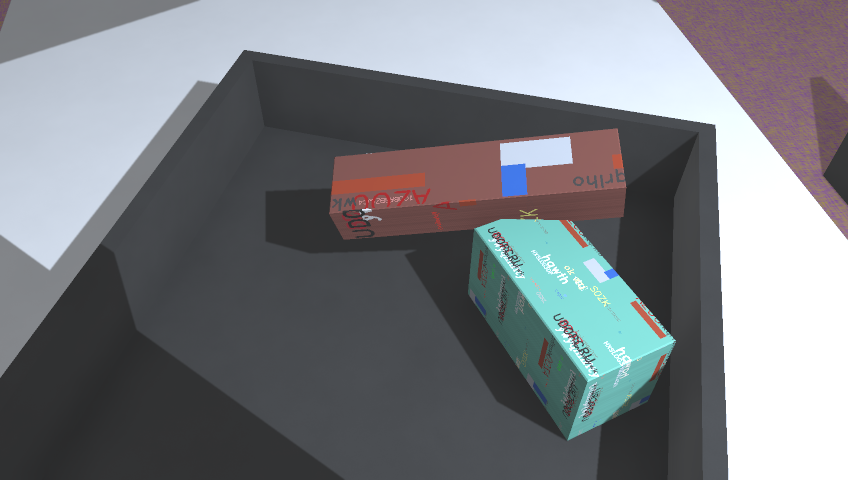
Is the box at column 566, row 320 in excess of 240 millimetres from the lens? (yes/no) yes
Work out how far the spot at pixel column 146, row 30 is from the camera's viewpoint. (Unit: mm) approximately 792 millimetres
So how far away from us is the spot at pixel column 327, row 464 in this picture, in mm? approximately 455 millimetres
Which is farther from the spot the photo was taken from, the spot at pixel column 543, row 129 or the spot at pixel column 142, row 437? the spot at pixel column 543, row 129
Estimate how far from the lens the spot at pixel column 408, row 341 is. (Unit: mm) approximately 518 millimetres
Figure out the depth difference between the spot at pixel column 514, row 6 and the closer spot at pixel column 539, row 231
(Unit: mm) approximately 345 millimetres
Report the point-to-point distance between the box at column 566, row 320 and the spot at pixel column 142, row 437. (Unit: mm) approximately 279 millimetres
